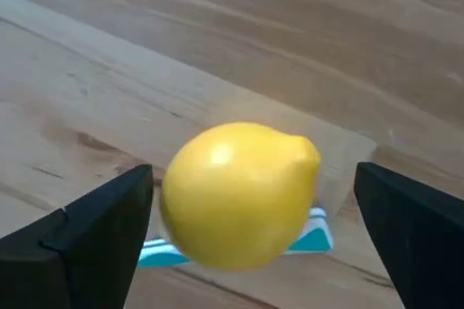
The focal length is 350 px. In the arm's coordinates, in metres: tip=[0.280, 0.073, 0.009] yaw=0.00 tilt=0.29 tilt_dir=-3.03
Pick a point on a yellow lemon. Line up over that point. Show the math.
Yellow lemon: at (238, 187)
Going straight down, the gripper lands at: (261, 174)
Error right in the image ≈ -0.003 m
Error up in the image ≈ 0.005 m, ignoring height (the point only appears below the landing spot because of the viewpoint)
Image right, in the arm's axes = (cos(yaw), sin(yaw)) = (cos(0.00), sin(0.00)) = (1.000, 0.000)
Image up, in the arm's axes = (-sin(yaw), cos(yaw)) = (0.000, 1.000)
Move = error right × image right + error up × image up = -0.003 × (1.000, 0.000) + 0.005 × (0.000, 1.000) = (-0.003, 0.005) m
Goal = tip + move = (0.280, 0.073) + (-0.003, 0.005) = (0.277, 0.078) m
Length of the move = √((-0.003)² + 0.005²) = 0.006 m
Lined up before the move (within 0.02 m)? 0.006 < 0.02, so yes
